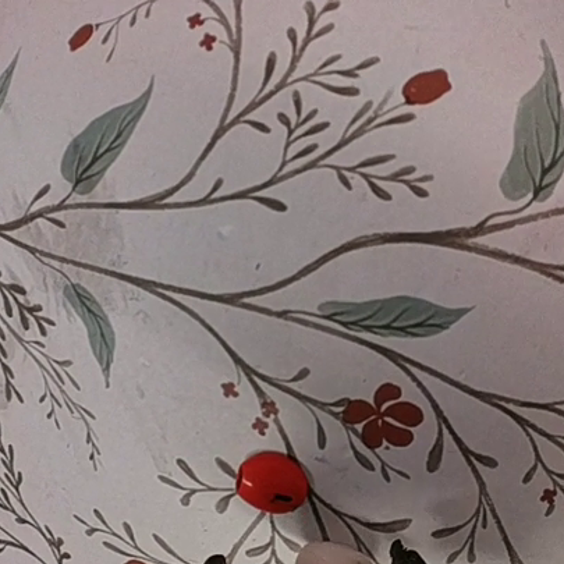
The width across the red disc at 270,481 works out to 0.6 inches.
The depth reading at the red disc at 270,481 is 4.0 inches.
